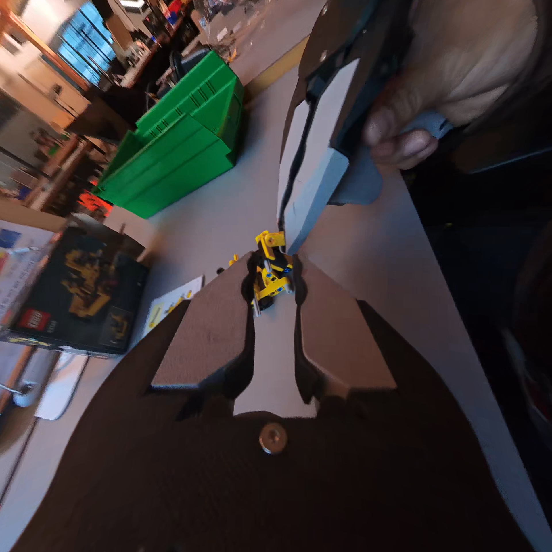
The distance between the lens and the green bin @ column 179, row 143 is 35 centimetres.
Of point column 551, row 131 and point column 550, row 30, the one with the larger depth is point column 551, row 131.
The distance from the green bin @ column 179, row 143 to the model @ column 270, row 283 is 28 centimetres.
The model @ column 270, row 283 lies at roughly 22 centimetres from the camera.
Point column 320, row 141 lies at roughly 12 centimetres from the camera.
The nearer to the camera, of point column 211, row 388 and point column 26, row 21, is point column 211, row 388.
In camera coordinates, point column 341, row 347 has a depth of 7 centimetres.
